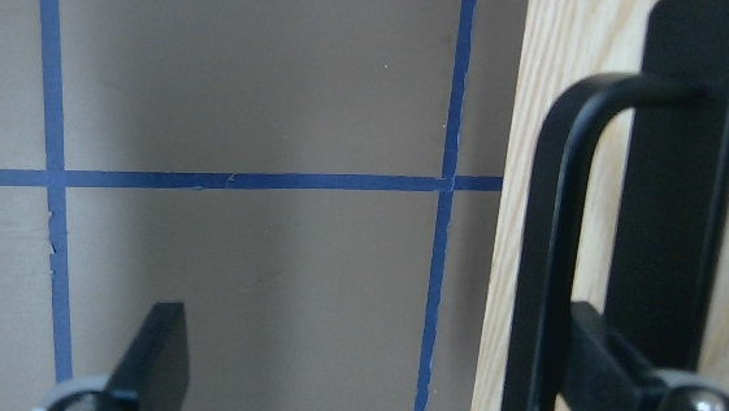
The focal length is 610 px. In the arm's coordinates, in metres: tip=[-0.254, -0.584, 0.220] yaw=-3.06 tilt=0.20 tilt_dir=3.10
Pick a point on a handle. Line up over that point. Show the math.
Handle: pixel (543, 290)
Spot straight below the gripper: (278, 152)
Error right in the picture ≈ 0.032 m
Error up in the picture ≈ 0.017 m (measured in the arm's xy plane; from this camera angle, the point appears below the landing spot)
Picture right, in the arm's axes = (cos(yaw), sin(yaw)) = (cos(-3.06), sin(-3.06)) = (-0.997, -0.082)
Picture up, in the arm's axes = (-sin(yaw), cos(yaw)) = (0.082, -0.997)
Move = error right * picture right + error up * picture up = 0.032 * (-0.997, -0.082) + 0.017 * (0.082, -0.997) = (-0.031, -0.020) m
New position = tip + move = (-0.254, -0.584) + (-0.031, -0.020) = (-0.285, -0.604) m
Length of the move = sqrt((-0.031)^2 + (-0.020)^2) = 0.037 m
Already lined up (within 0.02 m)? 0.037 >= 0.02, so no
